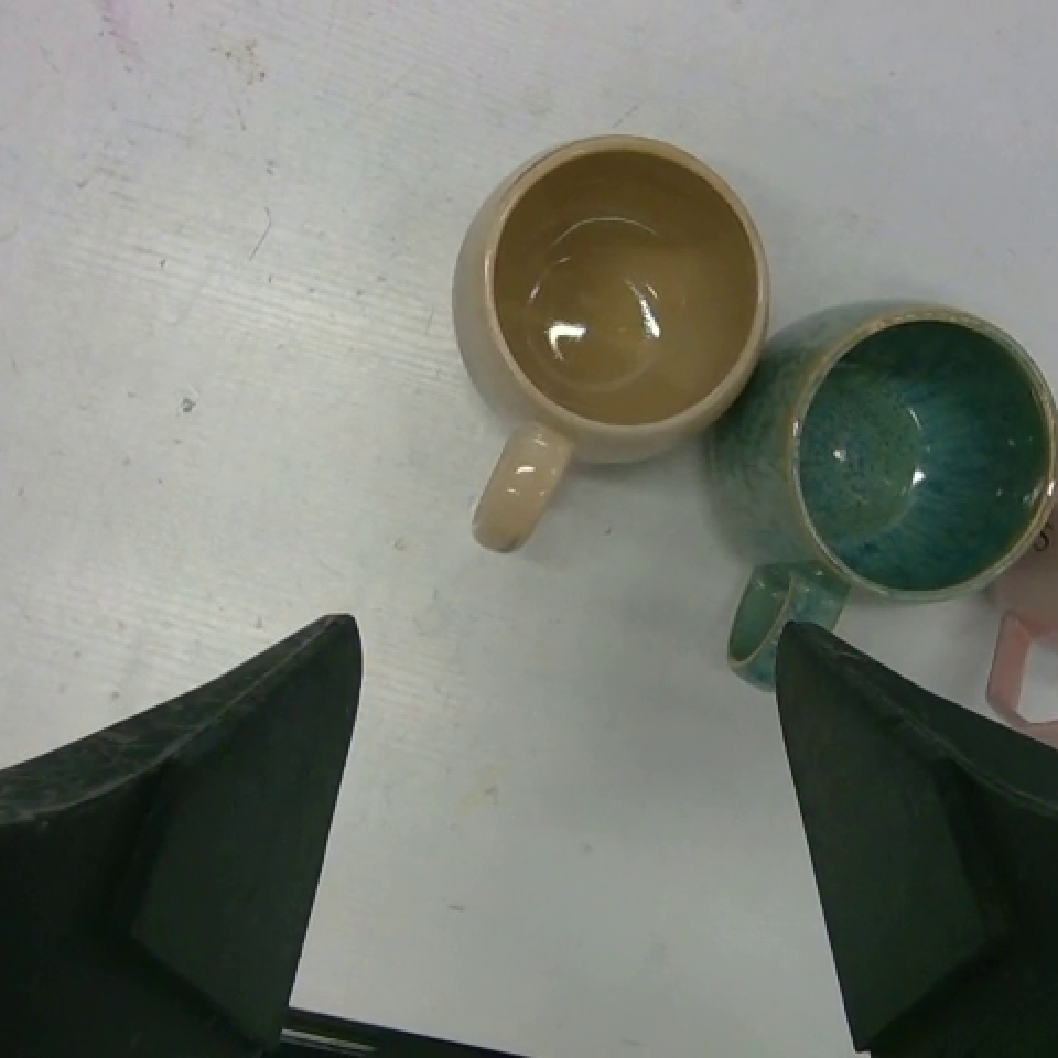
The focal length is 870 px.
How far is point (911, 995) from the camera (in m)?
0.090
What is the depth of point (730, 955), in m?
0.363
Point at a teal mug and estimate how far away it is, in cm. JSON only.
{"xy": [884, 452], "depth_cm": 34.1}
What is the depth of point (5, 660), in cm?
31.6
